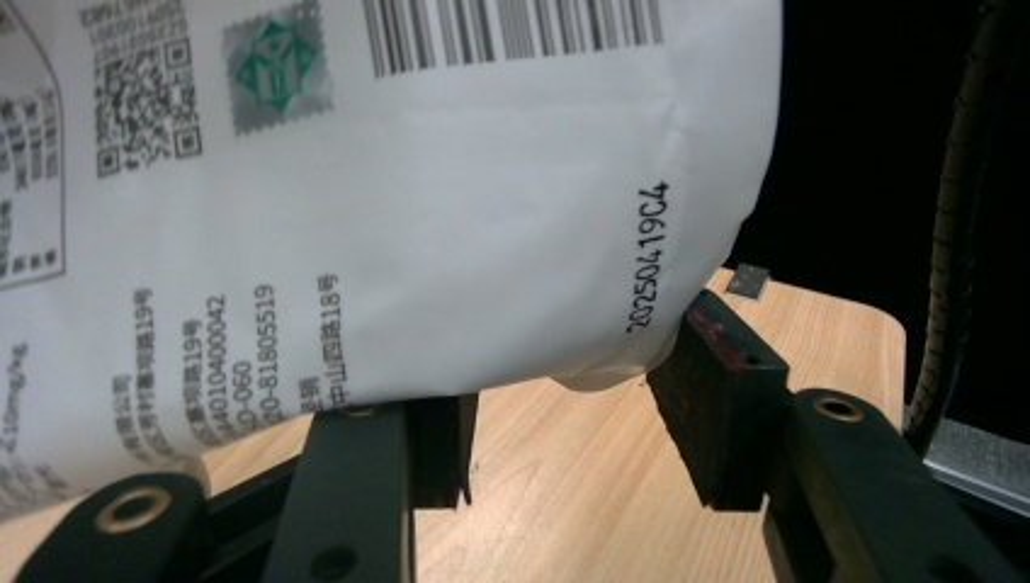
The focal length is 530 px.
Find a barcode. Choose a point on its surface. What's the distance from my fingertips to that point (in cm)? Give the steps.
Where the fingertips would meet: at (560, 327), depth ≈ 11.4 cm
Barcode: at (409, 42), depth ≈ 6.0 cm
Ahead = object depth - fingertip depth = 6.0 - 11.4 = -5.4 cm
Right of the fingertips ≈ -2.2 cm
Down from the fingertips ≈ -3.6 cm
Distance = √(ahead² + right² + down²) = √((-5.4)² + (-2.2)² + (-3.6)²) = 6.9 cm
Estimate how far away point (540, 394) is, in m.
0.268
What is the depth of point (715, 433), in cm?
7.5
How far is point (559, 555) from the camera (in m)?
0.193
